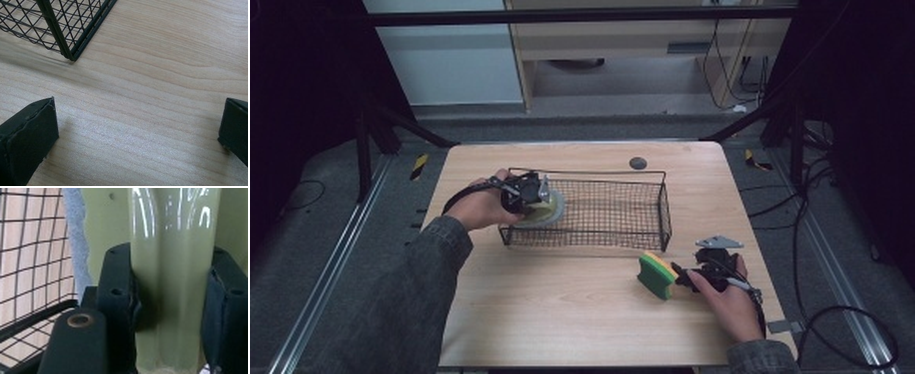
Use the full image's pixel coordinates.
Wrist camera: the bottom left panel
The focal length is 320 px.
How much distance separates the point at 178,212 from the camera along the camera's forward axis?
0.271ft

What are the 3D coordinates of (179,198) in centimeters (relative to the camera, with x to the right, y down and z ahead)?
(1.5, -2.2, 8.2)

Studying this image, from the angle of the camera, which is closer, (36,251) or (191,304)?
(191,304)

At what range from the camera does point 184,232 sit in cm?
8.4

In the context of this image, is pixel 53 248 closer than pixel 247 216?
No

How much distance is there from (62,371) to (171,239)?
0.045 m

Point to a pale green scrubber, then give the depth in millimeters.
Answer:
(176,192), 81 millimeters

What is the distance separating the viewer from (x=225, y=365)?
3.22 inches

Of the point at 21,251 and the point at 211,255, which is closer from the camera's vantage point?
the point at 211,255

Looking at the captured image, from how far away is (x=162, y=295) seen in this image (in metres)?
0.091

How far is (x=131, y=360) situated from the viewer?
81mm

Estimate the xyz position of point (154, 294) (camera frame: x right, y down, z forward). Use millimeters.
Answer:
(9, 4, 91)

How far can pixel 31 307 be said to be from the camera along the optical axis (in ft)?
0.806

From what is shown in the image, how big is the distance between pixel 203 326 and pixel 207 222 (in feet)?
0.097

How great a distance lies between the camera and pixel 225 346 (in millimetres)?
80

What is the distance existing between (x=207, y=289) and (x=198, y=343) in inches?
0.66

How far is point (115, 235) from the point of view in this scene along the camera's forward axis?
4.13 inches
